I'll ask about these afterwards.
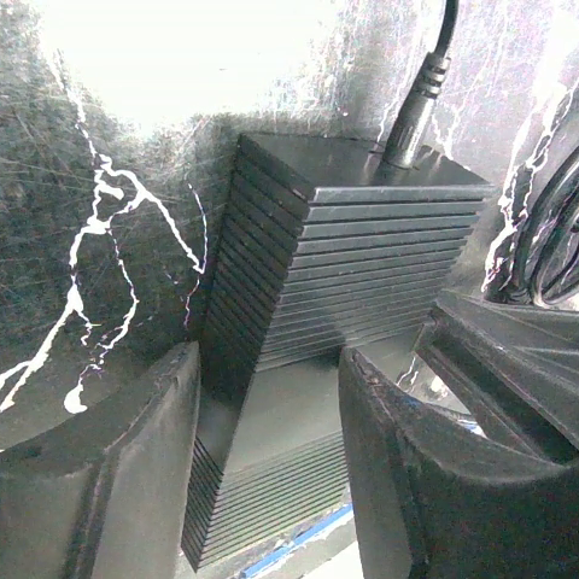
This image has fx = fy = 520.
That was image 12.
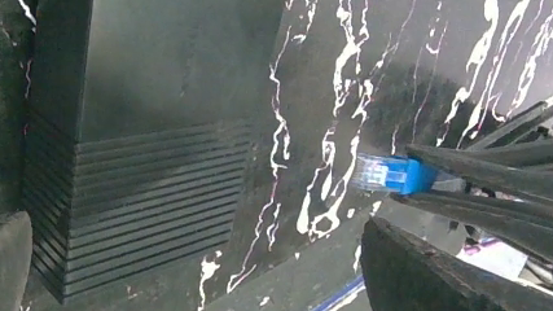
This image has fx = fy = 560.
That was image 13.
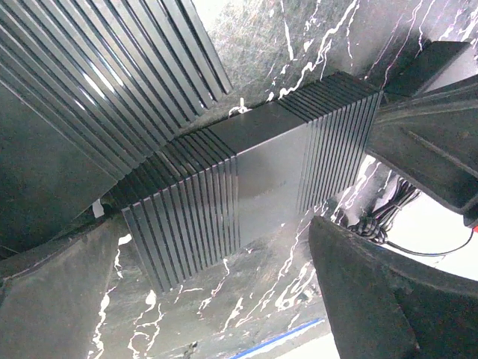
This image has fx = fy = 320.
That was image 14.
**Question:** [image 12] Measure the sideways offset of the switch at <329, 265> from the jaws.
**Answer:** right 1.5 cm

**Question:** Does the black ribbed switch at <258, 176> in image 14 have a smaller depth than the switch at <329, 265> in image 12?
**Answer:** no

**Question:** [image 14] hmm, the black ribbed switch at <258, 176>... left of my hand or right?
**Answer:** right

